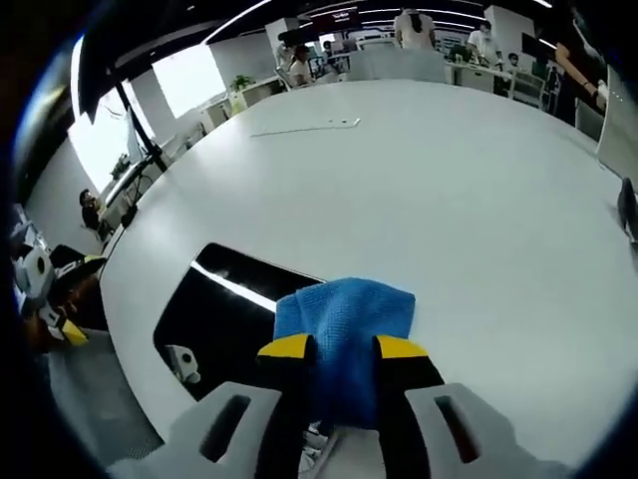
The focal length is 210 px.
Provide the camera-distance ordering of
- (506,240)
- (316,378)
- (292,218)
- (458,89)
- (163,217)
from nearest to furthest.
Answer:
(316,378)
(506,240)
(292,218)
(163,217)
(458,89)

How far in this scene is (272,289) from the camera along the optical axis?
18.0cm

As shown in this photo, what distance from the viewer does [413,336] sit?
134mm

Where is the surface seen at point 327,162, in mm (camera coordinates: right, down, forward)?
(-4, -120, 298)

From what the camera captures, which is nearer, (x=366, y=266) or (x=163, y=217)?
(x=366, y=266)

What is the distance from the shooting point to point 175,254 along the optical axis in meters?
0.251

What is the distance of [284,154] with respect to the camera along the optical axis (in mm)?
351

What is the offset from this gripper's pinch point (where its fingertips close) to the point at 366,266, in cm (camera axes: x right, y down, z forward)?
(2.0, -3.4, 5.1)

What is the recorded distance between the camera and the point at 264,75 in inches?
154.08

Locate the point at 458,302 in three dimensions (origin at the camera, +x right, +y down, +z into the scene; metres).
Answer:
(0.102, 0.048, 0.139)

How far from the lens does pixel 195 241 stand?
25.5 centimetres

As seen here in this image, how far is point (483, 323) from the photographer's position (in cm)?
12.3

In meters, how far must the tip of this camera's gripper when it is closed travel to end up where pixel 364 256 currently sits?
0.074

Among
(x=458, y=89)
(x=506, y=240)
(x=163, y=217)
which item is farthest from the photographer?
(x=458, y=89)

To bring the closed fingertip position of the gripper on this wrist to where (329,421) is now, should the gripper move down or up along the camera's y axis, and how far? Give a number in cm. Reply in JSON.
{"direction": "down", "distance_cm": 3.6}

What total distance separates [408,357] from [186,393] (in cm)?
20.3

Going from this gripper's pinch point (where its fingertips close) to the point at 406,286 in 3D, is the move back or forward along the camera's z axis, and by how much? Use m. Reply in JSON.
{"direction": "forward", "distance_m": 0.031}

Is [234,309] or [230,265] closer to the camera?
[234,309]

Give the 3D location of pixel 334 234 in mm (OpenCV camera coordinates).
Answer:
(4, -8, 209)

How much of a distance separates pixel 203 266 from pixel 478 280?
28.7cm

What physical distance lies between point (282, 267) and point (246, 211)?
121 millimetres

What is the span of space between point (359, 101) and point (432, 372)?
24.54 inches

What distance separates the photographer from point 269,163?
0.341 metres

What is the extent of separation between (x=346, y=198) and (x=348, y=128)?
0.711ft

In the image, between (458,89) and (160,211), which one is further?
(458,89)

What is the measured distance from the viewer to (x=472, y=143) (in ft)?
0.895

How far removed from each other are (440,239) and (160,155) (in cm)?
125.2
